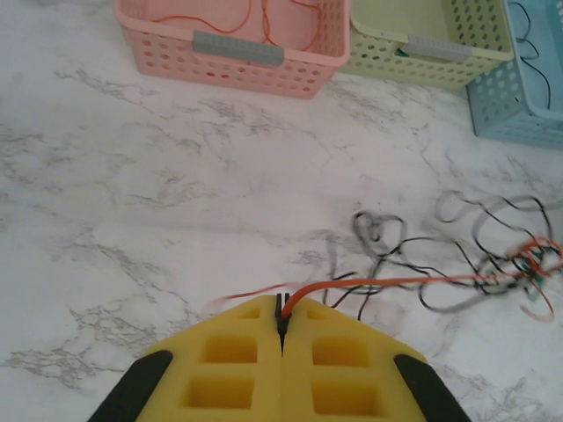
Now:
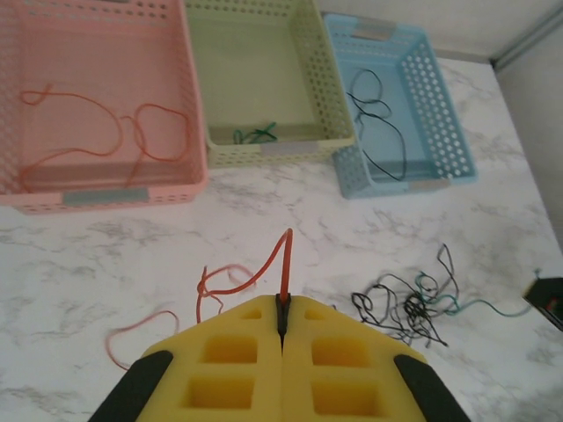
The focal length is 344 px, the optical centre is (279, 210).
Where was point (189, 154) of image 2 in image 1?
[315, 49]
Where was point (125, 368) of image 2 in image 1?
[219, 257]
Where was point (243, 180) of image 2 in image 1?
[366, 91]
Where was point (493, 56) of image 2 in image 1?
out of view
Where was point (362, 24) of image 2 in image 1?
out of view
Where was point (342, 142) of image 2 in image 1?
[499, 55]
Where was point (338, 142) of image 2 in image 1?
[494, 54]
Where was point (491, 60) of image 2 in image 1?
out of view
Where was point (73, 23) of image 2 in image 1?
out of view
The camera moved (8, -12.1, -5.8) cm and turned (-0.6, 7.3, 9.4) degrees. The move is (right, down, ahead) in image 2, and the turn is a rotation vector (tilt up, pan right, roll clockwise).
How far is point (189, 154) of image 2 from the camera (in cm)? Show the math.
Same point in image 1: (315, 49)
Lens distortion: small
Corrected for the turn = (315, 49) rotated by (0.6, -7.3, -9.4) degrees = (244, 45)
Parallax in y = 45 - 154 = -109 px
Pixels from centre = 45 - 210 = -165 px
Depth = (focal length × move down - pixels from centre × move ahead) / parallax = (344 × (-12.1) - (-165) × (-5.8)) / (-109) = (-4162.4 - 957) / (-109) = -5119.4 / (-109) = 47.0 cm
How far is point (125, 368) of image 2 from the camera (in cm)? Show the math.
Same point in image 1: (219, 257)
Lens distortion: small
Corrected for the turn = (219, 257) rotated by (0.6, -7.3, -9.4) degrees = (181, 268)
Parallax in y = 268 - 368 = -100 px
Pixels from centre = 268 - 210 = 58 px
Depth = (focal length × move down - pixels from centre × move ahead) / parallax = (344 × (-12.1) - 58 × (-5.8)) / (-100) = (-4162.4 - (-336.4)) / (-100) = -3826 / (-100) = 38.3 cm
